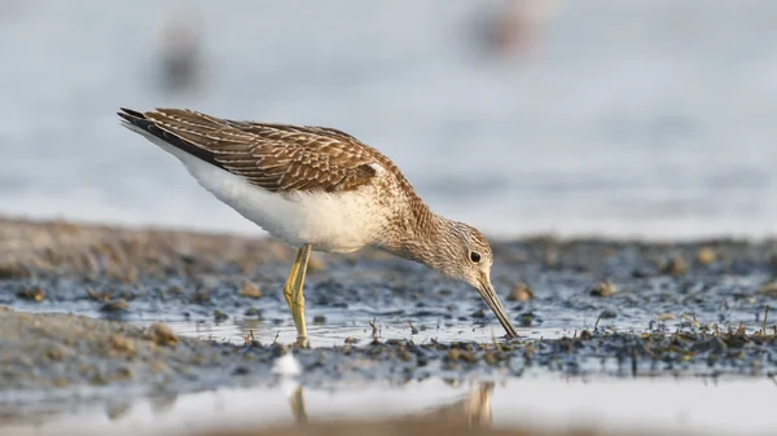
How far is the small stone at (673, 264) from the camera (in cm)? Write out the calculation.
Edge pixels: (661, 268), (688, 268)
Actual size ≈ 25.1 cm
Size in pixels = 688 - 661 = 27 px
Focal length ≈ 1330 px
Distance from the camera = focal length · actual size / size in pixels = 1330 · 25.1 / 27 = 1236.4 cm
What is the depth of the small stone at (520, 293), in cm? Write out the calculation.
Edge pixels: (507, 296), (533, 296)
Actual size ≈ 22.0 cm
Size in pixels = 533 - 507 = 26 px
Distance from the camera = focal length · actual size / size in pixels = 1330 · 22.0 / 26 = 1125.4 cm
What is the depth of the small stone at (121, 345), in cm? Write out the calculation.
Edge pixels: (110, 339), (135, 349)
Actual size ≈ 16.0 cm
Size in pixels = √((135 - 110)² + (349 - 339)²) = 27 px
Distance from the camera = focal length · actual size / size in pixels = 1330 · 16.0 / 27 = 788.1 cm
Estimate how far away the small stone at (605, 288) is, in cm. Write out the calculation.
Edge pixels: (592, 295), (613, 284)
Actual size ≈ 20.3 cm
Size in pixels = √((613 - 592)² + (295 - 284)²) = 24 px
Distance from the camera = focal length · actual size / size in pixels = 1330 · 20.3 / 24 = 1125.0 cm
